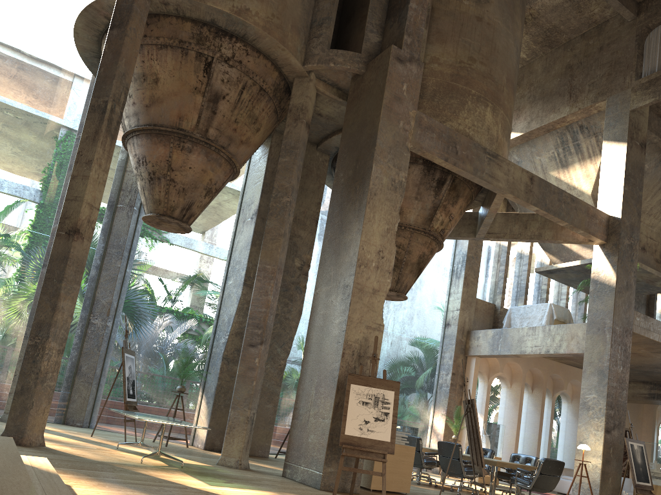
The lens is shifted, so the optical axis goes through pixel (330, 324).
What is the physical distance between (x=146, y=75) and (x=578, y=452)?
10.8m

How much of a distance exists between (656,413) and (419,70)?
16914 mm

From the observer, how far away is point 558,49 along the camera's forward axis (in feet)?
49.3

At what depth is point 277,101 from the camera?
960 centimetres

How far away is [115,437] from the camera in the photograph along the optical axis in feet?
33.1

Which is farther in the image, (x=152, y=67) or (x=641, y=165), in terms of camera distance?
(x=641, y=165)

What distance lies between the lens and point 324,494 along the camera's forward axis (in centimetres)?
701

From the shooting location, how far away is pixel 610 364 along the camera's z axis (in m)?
11.7

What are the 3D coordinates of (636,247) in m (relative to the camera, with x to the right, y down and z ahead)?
(6.76, -1.68, 12.51)

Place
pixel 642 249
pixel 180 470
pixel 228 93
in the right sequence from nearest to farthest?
1. pixel 180 470
2. pixel 228 93
3. pixel 642 249

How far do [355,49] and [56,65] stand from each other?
3917 cm

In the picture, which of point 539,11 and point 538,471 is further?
point 539,11

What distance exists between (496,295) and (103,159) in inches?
484

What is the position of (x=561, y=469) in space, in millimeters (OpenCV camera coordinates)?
(3939, 2479, 9656)

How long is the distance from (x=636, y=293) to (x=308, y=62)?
12.9 meters

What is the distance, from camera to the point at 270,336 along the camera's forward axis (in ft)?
28.9

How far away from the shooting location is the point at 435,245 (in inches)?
458

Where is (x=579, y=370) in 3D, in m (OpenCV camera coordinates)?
(7.93, 1.47, 18.03)

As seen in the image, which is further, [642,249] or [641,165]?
[642,249]

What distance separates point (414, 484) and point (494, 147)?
21.8ft

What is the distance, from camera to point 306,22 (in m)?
9.09

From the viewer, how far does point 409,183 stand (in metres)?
10.9

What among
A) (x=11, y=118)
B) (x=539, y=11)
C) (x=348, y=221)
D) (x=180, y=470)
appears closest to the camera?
(x=180, y=470)
